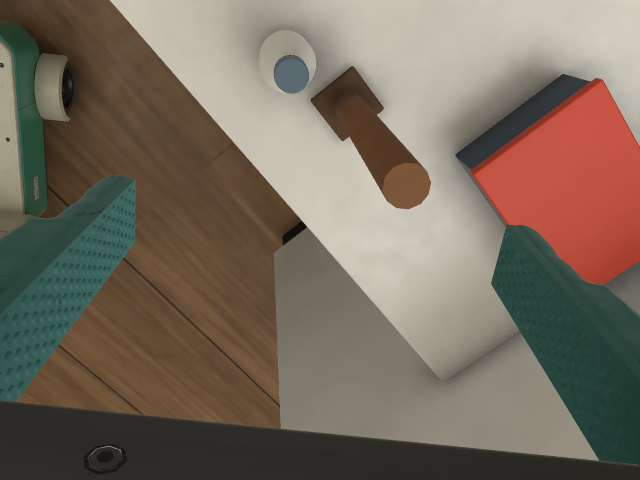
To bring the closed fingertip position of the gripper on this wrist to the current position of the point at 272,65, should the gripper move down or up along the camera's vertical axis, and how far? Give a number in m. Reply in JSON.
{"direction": "up", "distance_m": 0.134}

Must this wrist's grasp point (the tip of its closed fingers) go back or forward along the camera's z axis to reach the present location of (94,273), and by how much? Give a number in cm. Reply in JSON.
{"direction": "back", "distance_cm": 4.2}

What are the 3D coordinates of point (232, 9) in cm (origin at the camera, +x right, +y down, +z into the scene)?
(-7.9, -20.7, 53.0)

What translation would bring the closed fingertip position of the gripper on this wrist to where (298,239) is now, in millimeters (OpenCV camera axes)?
(-51, 1, 1185)

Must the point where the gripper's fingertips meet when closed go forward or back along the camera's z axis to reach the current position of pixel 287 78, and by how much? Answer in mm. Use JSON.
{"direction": "forward", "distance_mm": 223}

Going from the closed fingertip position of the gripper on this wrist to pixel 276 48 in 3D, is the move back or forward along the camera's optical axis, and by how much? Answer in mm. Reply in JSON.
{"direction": "forward", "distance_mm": 262}

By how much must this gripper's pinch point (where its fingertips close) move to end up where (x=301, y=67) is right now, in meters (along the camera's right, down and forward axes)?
(-0.013, -0.123, 0.221)

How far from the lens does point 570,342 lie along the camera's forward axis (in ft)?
0.500

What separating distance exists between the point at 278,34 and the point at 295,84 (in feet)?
0.300

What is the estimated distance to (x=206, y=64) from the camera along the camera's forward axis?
1.794 feet

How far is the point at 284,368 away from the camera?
38.78 inches

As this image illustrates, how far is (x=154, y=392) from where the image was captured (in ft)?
5.602

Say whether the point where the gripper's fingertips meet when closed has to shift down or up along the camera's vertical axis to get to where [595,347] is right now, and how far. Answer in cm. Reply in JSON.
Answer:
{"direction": "down", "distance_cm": 2.8}

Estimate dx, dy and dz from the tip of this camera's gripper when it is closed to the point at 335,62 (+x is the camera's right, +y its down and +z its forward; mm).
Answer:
(15, -165, 348)

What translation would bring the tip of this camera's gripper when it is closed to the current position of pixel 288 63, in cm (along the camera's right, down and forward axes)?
(-2.3, -12.6, 21.9)

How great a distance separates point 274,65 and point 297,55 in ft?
0.064

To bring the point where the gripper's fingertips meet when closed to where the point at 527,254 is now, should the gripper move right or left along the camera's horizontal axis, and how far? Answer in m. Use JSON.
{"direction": "right", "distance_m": 0.066}

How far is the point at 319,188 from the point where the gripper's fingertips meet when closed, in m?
0.399

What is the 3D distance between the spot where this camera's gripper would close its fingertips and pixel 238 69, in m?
0.385

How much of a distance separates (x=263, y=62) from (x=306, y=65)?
0.042m
